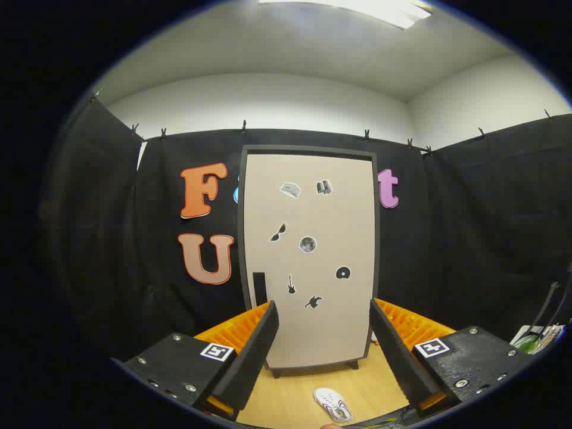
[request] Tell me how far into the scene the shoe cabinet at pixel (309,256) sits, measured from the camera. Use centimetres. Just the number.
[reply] 46.6
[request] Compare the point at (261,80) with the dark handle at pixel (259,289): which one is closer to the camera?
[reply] dark handle at pixel (259,289)
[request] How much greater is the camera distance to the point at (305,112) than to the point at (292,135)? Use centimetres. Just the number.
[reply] 56.4
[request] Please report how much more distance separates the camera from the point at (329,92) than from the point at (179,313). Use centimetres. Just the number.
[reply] 82.5
